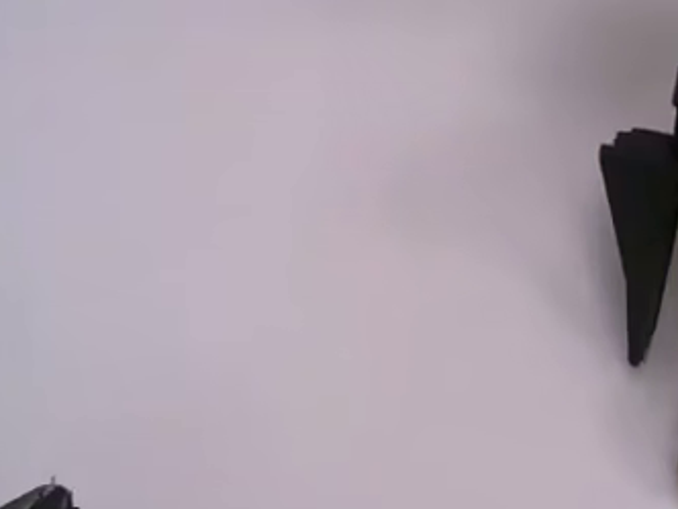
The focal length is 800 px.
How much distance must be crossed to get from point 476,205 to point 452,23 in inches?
3.99

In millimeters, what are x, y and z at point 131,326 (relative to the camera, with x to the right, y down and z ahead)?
(-82, 29, 336)

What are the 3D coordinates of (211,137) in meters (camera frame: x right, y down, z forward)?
(-0.056, -0.053, 0.373)

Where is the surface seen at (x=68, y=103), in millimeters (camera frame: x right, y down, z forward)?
(-128, -73, 406)

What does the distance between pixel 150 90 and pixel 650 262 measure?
253mm

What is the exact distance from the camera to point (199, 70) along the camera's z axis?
0.396 meters

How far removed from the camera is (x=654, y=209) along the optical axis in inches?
9.53

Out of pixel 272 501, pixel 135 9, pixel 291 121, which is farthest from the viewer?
pixel 135 9

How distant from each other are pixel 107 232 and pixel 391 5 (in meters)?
0.168

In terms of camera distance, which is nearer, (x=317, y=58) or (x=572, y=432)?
(x=572, y=432)

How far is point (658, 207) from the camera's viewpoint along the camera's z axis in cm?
24.1

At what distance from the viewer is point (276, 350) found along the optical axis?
31.4 centimetres

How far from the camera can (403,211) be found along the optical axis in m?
0.328

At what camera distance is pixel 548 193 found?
0.315 metres

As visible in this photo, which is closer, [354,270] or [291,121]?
[354,270]

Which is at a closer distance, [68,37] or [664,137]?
[664,137]

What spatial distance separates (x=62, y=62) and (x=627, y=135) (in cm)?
29.4

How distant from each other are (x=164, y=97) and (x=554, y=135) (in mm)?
185

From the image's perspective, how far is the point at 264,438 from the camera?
29.9cm

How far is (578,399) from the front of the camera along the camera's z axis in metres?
0.273

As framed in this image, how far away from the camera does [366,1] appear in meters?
0.390

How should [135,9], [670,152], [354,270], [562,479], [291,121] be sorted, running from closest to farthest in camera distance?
[670,152]
[562,479]
[354,270]
[291,121]
[135,9]
